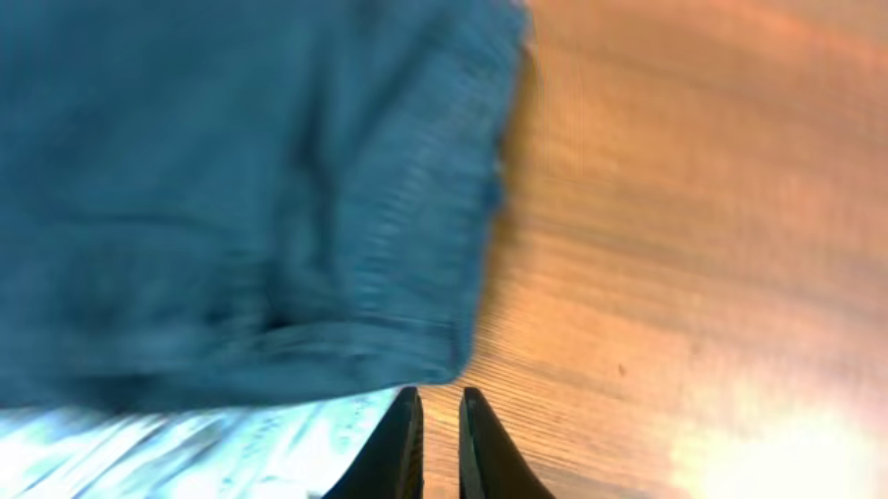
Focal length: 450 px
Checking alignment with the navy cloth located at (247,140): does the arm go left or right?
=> left
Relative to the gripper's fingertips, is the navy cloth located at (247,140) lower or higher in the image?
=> higher
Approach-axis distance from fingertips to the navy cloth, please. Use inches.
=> about 8.7 inches
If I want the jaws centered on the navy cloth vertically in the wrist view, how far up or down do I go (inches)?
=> up: 0.4 inches
